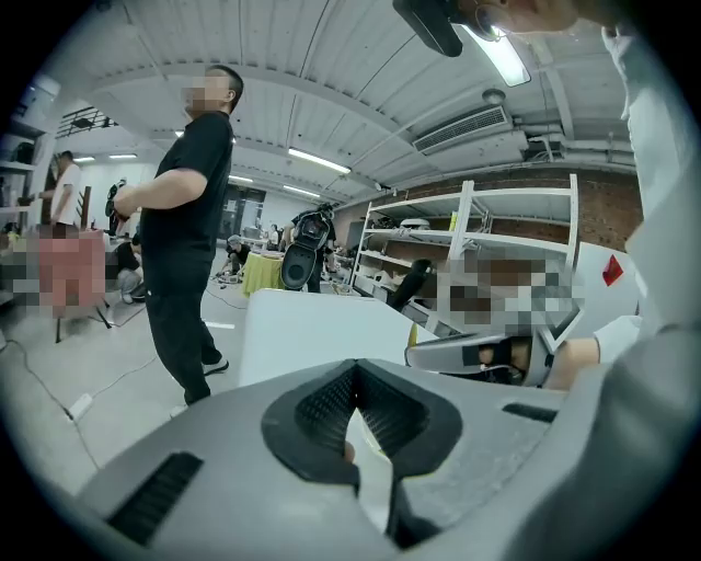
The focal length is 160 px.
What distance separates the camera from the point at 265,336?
14.29 inches

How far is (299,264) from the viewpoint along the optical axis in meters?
1.669

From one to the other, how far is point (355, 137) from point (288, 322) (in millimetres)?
3235

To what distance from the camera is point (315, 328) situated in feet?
1.545

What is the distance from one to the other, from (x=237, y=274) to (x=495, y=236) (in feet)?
11.945

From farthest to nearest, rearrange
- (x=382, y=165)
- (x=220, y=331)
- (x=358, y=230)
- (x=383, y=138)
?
(x=358, y=230)
(x=382, y=165)
(x=383, y=138)
(x=220, y=331)

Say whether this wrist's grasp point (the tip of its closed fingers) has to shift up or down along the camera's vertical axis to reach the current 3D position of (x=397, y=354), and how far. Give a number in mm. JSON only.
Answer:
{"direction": "down", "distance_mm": 156}

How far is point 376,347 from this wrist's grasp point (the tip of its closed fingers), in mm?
368

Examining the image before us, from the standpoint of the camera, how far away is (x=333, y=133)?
2334mm

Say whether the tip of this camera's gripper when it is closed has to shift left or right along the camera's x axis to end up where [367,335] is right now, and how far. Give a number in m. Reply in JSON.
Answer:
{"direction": "right", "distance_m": 0.042}

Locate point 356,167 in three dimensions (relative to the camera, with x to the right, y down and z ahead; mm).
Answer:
(115, -2647, 3469)

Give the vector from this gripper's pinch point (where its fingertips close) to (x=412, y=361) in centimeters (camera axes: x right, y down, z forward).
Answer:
(6.0, 3.8, 5.8)

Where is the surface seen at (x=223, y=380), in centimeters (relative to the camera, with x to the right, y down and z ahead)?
(-94.7, 75.6, 93.4)

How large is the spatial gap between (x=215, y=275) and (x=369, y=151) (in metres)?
3.672

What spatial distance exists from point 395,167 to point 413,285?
9.442 ft

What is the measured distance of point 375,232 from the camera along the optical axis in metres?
2.959

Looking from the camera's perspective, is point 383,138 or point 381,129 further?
point 383,138

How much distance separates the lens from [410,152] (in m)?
2.395

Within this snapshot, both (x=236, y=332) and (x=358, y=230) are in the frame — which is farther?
(x=358, y=230)

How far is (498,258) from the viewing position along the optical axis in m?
1.571

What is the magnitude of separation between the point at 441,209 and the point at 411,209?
0.530 metres

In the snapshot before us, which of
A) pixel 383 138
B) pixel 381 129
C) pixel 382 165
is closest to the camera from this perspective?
pixel 381 129

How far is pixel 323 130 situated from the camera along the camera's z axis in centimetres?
230.8

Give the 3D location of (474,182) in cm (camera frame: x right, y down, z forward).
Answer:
(177.9, -140.1, 186.6)

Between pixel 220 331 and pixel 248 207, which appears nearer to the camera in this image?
pixel 220 331

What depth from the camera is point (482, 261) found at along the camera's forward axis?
173.4 centimetres

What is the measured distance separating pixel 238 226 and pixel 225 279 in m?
2.876
